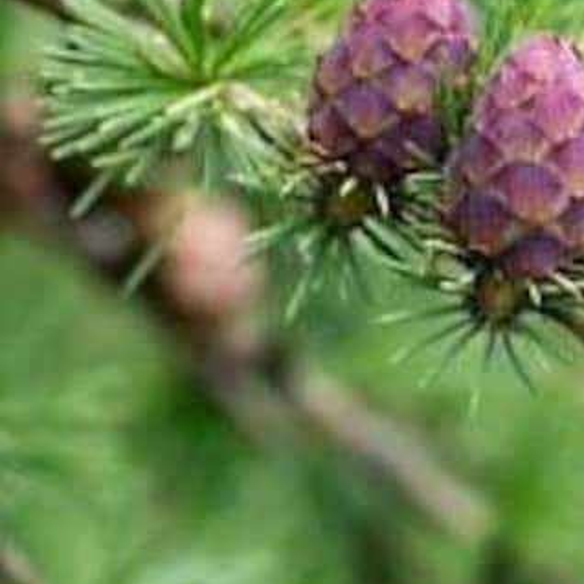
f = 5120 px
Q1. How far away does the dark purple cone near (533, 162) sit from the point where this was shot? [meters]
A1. 0.501 metres

